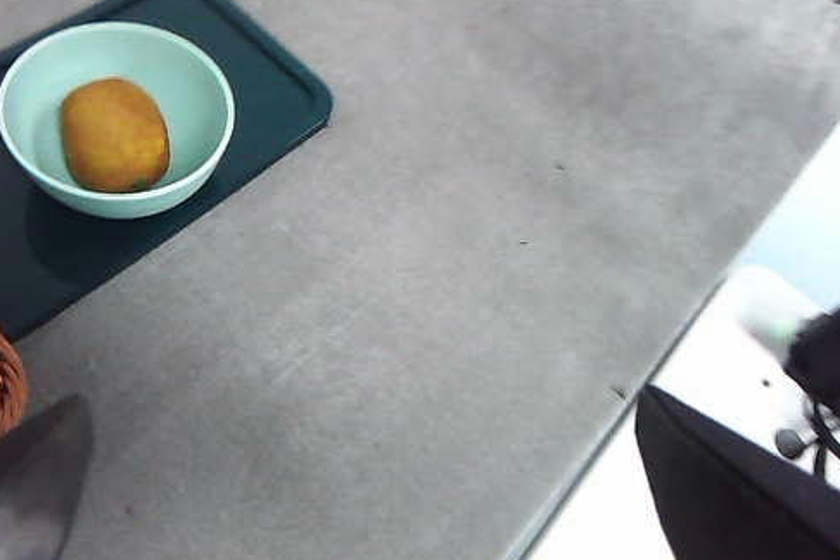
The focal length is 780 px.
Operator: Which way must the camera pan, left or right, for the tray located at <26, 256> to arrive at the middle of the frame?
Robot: left
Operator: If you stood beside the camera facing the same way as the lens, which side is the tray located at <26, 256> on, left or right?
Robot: left
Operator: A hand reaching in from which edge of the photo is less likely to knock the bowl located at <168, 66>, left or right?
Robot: right
